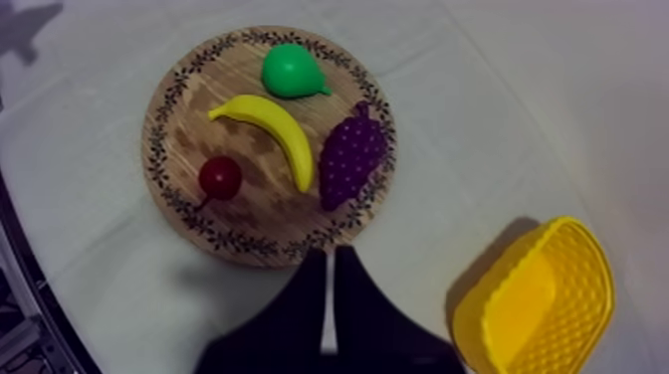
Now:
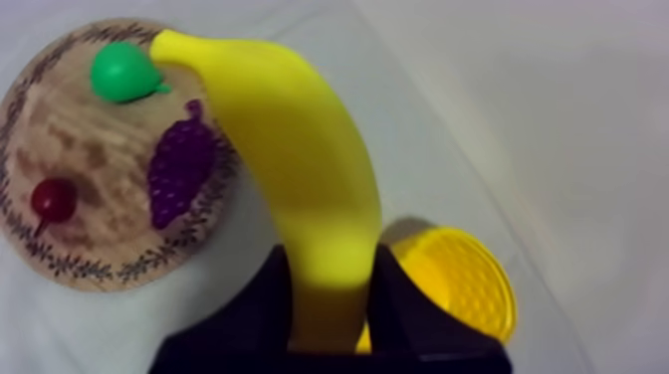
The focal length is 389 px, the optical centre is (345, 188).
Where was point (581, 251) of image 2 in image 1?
[658, 249]
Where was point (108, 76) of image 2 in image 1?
[281, 71]
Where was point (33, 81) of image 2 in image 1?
[192, 71]
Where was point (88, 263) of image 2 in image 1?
[252, 239]
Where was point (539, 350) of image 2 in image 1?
[620, 346]
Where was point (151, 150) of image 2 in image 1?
[318, 143]
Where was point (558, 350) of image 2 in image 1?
[635, 348]
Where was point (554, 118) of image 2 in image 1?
[638, 132]
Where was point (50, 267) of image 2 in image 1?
[210, 240]
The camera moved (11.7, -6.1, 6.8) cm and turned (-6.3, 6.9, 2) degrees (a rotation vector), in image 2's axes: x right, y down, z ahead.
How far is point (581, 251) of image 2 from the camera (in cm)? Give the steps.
Same point in image 1: (658, 249)
Lens distortion: too large to triangulate
Estimated depth ~ 46.7 cm
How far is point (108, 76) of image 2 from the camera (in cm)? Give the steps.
Same point in image 1: (281, 71)
Lens distortion: too large to triangulate
Estimated depth ~ 32.1 cm
